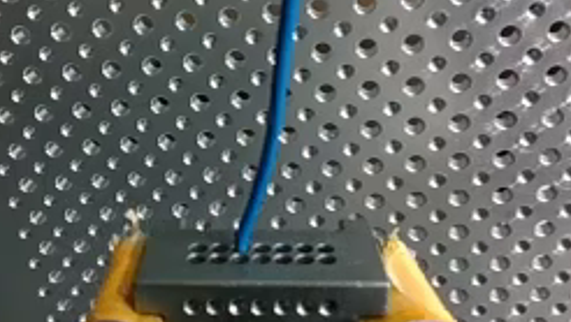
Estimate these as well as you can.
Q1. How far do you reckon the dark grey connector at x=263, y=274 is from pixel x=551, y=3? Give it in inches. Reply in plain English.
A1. Around 9.3 in, point to point.

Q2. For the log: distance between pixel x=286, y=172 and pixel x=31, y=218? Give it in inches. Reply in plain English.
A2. About 5.6 in apart.

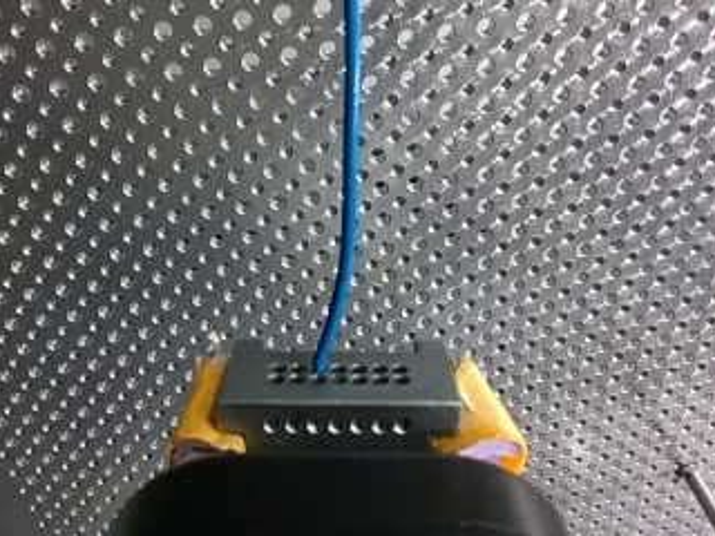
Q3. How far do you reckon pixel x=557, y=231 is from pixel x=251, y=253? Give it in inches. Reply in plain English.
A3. Around 7.3 in, point to point.

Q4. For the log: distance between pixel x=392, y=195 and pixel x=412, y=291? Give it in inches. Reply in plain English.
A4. About 2.7 in apart.

